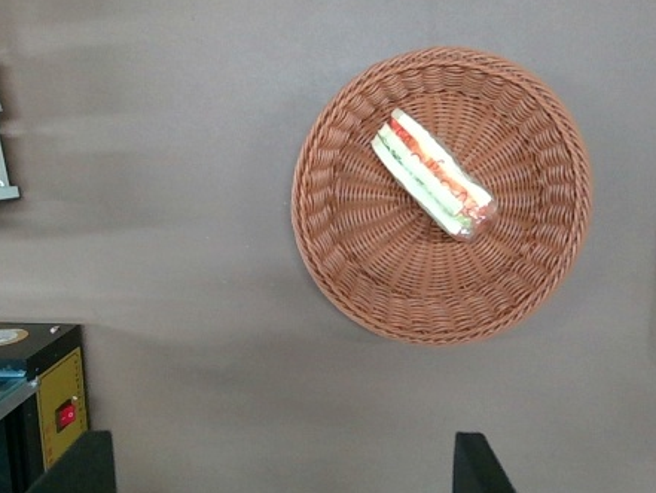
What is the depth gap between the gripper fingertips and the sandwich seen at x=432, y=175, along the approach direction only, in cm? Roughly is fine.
37 cm
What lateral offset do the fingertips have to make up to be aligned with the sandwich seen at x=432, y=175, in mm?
right: 105 mm
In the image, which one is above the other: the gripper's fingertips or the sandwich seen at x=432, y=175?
the sandwich seen at x=432, y=175
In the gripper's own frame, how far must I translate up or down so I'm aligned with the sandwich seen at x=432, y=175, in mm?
up: 65 mm
